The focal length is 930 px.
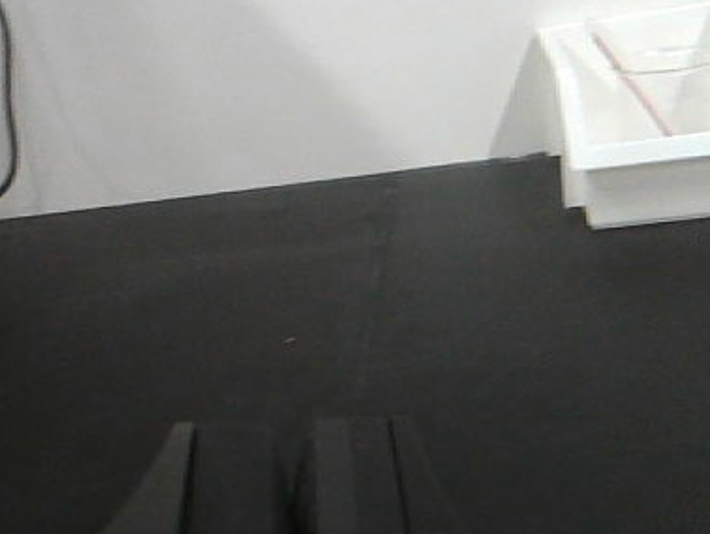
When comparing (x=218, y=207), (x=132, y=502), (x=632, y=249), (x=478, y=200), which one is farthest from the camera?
(x=218, y=207)

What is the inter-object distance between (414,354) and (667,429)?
0.494 ft

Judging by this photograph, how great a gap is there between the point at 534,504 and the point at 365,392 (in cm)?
13.2

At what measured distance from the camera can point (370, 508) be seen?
0.096 m

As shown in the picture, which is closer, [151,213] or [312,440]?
[312,440]

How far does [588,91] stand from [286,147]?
302mm

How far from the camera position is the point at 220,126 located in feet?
2.902

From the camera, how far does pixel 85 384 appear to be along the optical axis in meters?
0.577

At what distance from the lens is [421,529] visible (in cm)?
9.4

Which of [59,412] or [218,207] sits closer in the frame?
[59,412]

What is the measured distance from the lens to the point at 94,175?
3.000 feet

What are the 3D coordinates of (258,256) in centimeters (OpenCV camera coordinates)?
(-7.7, -0.8, 73.6)

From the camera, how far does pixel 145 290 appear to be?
0.705m

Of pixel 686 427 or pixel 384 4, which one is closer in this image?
pixel 686 427

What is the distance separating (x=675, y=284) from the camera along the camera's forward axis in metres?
0.575

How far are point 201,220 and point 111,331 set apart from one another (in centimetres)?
22.1

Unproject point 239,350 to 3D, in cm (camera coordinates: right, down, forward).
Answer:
(-7.3, 5.3, 58.6)

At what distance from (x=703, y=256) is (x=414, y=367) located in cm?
21.1

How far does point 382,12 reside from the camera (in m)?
0.831

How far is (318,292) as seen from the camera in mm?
648

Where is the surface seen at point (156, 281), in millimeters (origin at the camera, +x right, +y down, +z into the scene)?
(-155, 11, 719)

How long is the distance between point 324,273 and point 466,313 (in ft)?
0.444

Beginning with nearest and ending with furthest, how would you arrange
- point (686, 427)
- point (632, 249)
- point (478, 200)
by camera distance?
point (686, 427) → point (632, 249) → point (478, 200)
